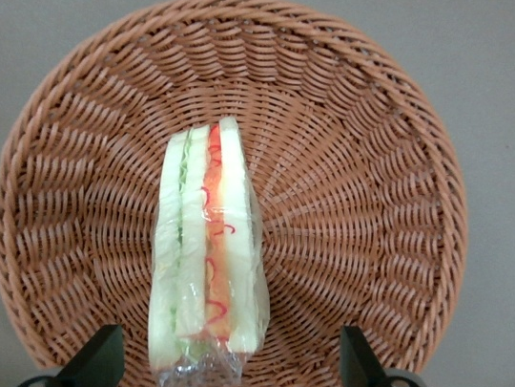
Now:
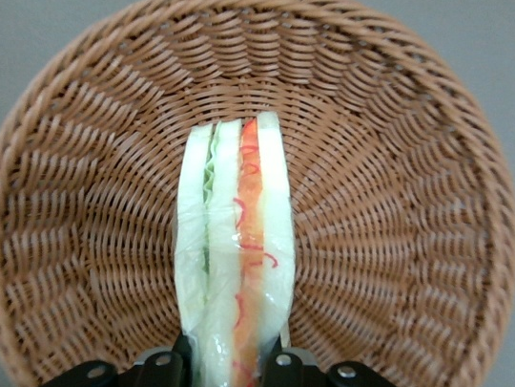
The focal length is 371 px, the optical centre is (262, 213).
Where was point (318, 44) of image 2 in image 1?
[278, 45]
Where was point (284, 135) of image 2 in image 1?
[256, 128]
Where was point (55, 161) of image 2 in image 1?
[57, 163]
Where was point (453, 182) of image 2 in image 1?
[407, 158]
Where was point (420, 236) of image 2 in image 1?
[386, 211]
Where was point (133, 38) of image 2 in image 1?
[117, 52]
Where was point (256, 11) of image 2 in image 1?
[220, 21]
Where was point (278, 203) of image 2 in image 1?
[243, 182]
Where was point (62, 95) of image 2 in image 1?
[58, 105]
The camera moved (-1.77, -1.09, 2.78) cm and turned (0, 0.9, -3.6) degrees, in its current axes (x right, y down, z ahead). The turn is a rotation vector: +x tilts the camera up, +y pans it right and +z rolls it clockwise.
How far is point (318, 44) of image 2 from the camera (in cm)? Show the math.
Match in image 1: (278, 45)
Lens distortion: small
Corrected for the turn = (278, 45) rotated by (0, -0.9, 3.6) degrees = (283, 46)
Shift in x = 283 − 318 = -35 px
Pixels from centre = 283 − 262 = 21 px
Depth = (focal length × move right − pixels from centre × move ahead) / shift = (371 × (-1.77) − 21 × 2.78) / (-35) = (-656.67 − 58.38) / (-35) = -715.05 / (-35) = 20.4 cm
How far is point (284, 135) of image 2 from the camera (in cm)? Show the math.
Match in image 1: (256, 128)
Lens distortion: small
Corrected for the turn = (256, 128) rotated by (0, -0.9, 3.6) degrees = (256, 128)
Shift in x = 256 − 284 = -28 px
Pixels from centre = 256 − 262 = -6 px
Depth = (focal length × move right − pixels from centre × move ahead) / shift = (371 × (-1.77) − (-6) × 2.78) / (-28) = (-656.67 − (-16.68)) / (-28) = -639.99 / (-28) = 22.9 cm
